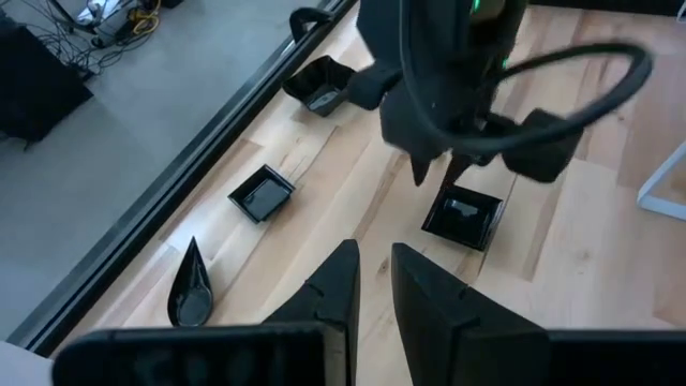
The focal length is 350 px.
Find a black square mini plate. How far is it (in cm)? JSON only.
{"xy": [261, 194], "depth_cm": 42.7}
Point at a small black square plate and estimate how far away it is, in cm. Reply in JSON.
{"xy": [465, 212], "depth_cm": 35.1}
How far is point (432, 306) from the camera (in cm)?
6.9
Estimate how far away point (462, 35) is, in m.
0.17
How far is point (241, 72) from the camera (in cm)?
215.9
